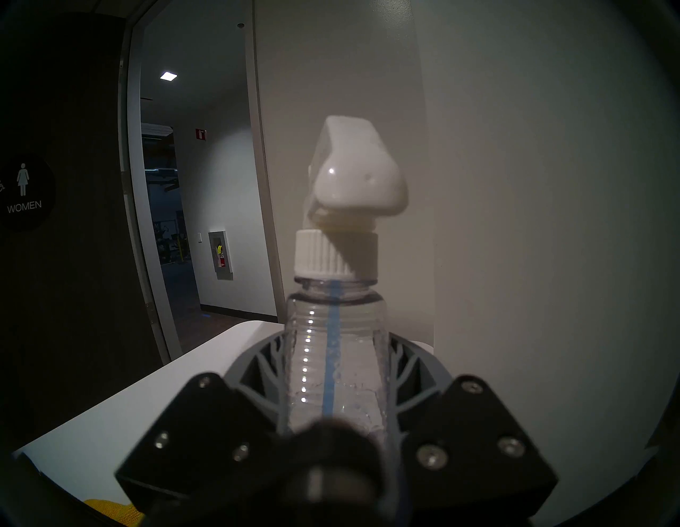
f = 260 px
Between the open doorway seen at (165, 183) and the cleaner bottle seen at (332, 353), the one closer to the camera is the cleaner bottle.
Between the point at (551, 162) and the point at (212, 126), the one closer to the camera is the point at (551, 162).
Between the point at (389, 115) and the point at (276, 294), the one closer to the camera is the point at (389, 115).
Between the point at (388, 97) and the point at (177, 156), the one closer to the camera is the point at (388, 97).
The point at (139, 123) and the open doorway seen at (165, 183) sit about 293.1 centimetres from each other.
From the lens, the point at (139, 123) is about 110.4 centimetres away.
